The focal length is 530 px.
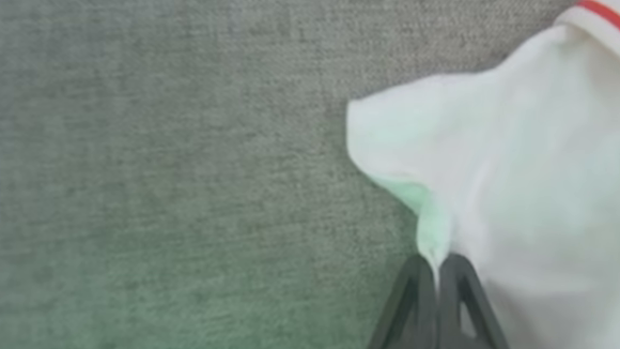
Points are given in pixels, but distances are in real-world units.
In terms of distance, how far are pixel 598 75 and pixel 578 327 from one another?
0.156 feet

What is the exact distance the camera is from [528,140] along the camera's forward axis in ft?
0.305

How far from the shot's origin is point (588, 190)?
87 mm

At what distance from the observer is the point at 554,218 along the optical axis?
0.088 meters

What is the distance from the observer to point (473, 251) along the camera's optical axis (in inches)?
3.53

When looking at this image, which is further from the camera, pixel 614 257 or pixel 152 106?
pixel 152 106

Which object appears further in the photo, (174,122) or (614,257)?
(174,122)

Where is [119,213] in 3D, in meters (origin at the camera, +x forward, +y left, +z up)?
(0.103, 0.032, -0.007)

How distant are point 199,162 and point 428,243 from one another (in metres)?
0.044

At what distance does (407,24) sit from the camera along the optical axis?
0.351ft

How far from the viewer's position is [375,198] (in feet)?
0.327

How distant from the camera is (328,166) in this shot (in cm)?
10.2

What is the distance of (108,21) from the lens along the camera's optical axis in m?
0.111

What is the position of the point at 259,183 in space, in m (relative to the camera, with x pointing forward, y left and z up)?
(0.102, 0.009, -0.002)

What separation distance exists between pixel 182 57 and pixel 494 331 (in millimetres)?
76

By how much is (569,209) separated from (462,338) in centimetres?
3.4

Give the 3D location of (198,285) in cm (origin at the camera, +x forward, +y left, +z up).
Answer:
(9.9, 1.9, -1.9)

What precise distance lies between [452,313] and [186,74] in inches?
2.63

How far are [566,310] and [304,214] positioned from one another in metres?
0.051

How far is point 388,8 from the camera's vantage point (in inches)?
4.26

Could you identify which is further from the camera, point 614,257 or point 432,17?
point 432,17
